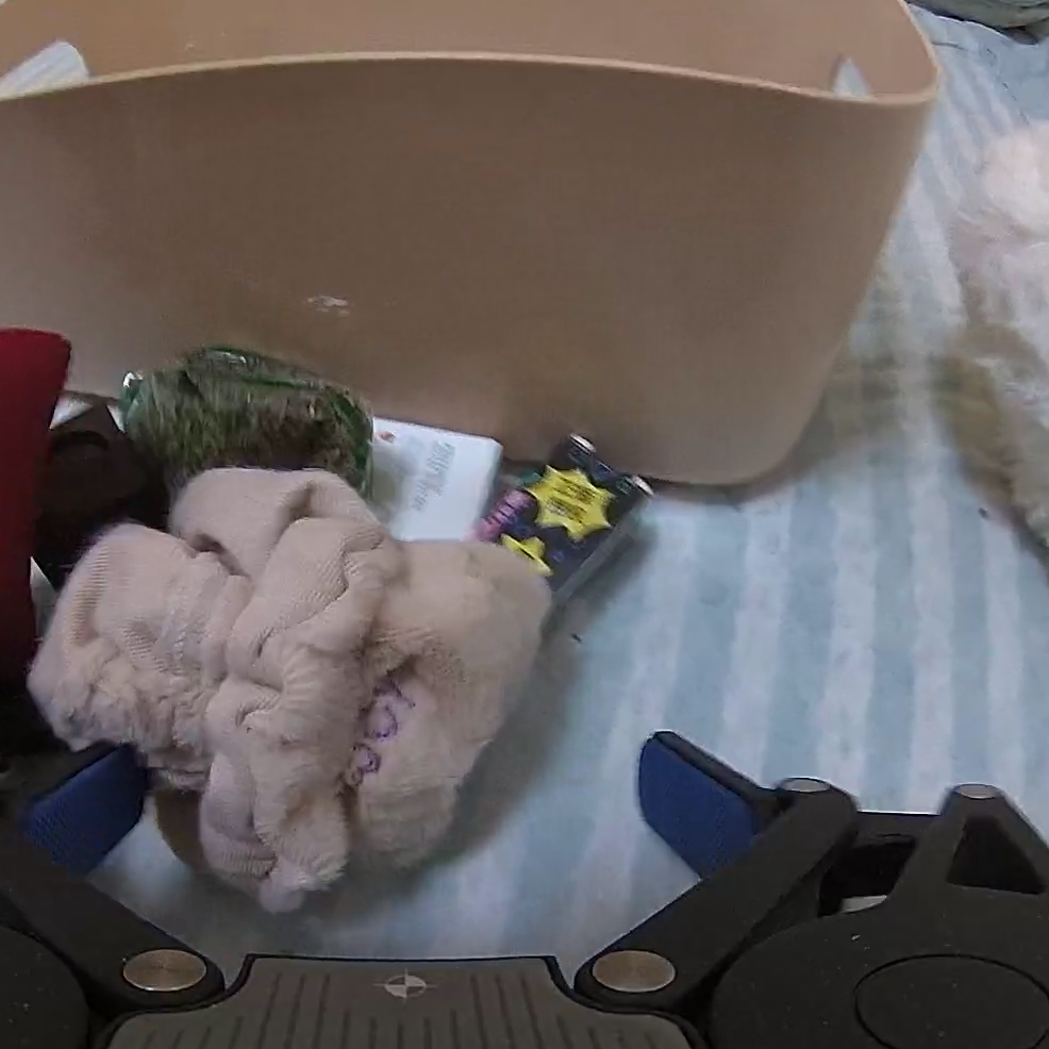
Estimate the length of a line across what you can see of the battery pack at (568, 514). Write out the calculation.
Physical size ≈ 2.5 cm
Endpoints: (522, 480), (611, 547)
Size in the image = √((611 - 522)² + (547 - 480)²) = 111 px
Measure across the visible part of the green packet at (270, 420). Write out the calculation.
Physical size ≈ 5.9 cm
Endpoints: (118, 419), (371, 422)
Size in the image = √((371 - 118)² + (422 - 419)²) = 253 px
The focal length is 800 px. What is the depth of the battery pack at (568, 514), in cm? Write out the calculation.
Distance = focal length · physical size / size in the image = 800 · 2.5 / 111 = 18.0 cm
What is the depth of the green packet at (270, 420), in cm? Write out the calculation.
Distance = focal length · physical size / size in the image = 800 · 5.9 / 253 = 18.7 cm
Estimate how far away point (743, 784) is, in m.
0.101
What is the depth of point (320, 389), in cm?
18.3
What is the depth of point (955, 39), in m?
0.374
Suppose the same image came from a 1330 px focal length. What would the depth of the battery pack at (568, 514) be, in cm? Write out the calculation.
Distance = focal length · physical size / size in the image = 1330 · 2.5 / 111 = 30.0 cm
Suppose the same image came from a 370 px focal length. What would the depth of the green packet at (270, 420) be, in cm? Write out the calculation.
Distance = focal length · physical size / size in the image = 370 · 5.9 / 253 = 8.6 cm
